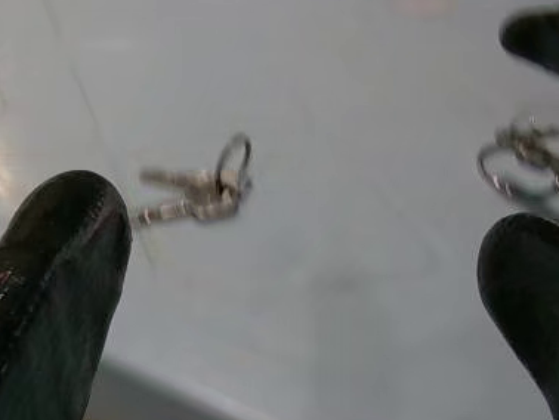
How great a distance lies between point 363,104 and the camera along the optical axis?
0.34 meters

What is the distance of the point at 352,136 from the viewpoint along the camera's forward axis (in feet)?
1.03

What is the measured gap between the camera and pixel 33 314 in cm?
6.6

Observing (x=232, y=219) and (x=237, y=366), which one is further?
(x=232, y=219)

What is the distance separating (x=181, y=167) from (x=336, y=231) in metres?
0.08

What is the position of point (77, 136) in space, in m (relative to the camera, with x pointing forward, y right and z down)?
(0.295, -0.100, -0.037)

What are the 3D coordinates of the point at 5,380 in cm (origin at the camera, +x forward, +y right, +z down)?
(6.0, -2.8, 1.7)

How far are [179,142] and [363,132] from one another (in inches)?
3.82

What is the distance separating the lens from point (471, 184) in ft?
0.95

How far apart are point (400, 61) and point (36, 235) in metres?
0.35

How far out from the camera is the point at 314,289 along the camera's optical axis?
23.1 centimetres

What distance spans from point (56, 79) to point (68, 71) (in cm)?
1.0

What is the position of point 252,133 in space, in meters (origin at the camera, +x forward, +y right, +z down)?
(0.310, -0.014, -0.040)

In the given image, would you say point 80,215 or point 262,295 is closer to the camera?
point 80,215

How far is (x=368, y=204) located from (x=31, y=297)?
8.54 inches

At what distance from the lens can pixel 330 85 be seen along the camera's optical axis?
358 millimetres

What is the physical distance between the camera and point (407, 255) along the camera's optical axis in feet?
0.82

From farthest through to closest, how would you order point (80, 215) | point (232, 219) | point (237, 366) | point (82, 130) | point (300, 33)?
point (300, 33), point (82, 130), point (232, 219), point (237, 366), point (80, 215)

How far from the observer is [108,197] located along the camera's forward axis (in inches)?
3.80

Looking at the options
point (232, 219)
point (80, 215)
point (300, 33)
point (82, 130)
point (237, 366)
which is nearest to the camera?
point (80, 215)

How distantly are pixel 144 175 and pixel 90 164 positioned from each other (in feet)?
0.09

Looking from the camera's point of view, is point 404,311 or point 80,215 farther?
point 404,311

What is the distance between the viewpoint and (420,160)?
303 millimetres
